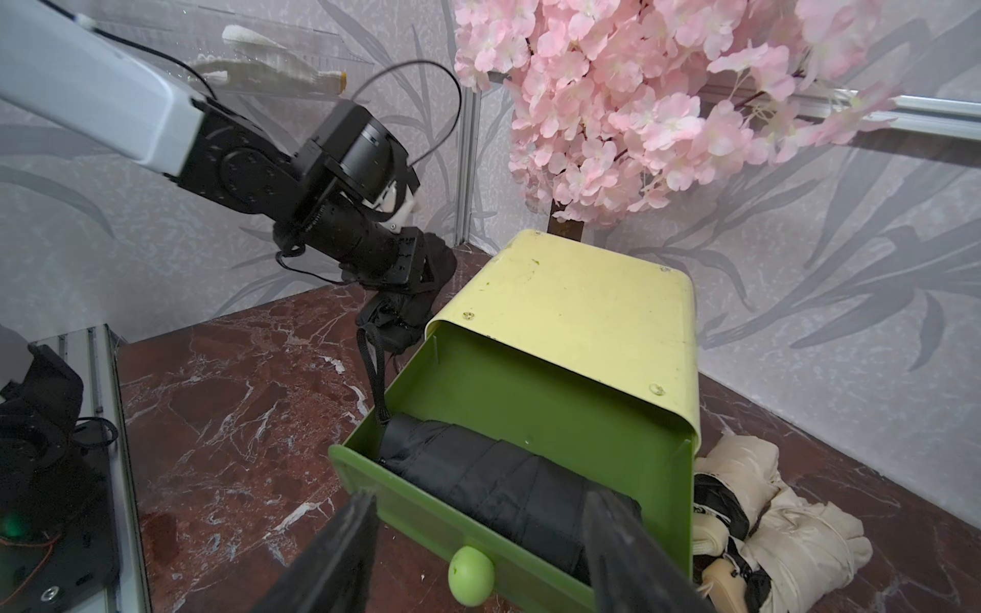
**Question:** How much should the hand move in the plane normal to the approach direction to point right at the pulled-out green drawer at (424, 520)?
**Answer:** 3.0 cm left, then 8.7 cm down.

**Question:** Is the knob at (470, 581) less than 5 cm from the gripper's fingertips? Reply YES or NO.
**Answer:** NO.

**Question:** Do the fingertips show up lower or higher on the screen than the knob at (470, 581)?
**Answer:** Higher.

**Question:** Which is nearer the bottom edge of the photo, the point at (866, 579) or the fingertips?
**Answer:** The point at (866, 579).

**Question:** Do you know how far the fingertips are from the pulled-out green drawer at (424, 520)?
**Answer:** 10.6 cm.

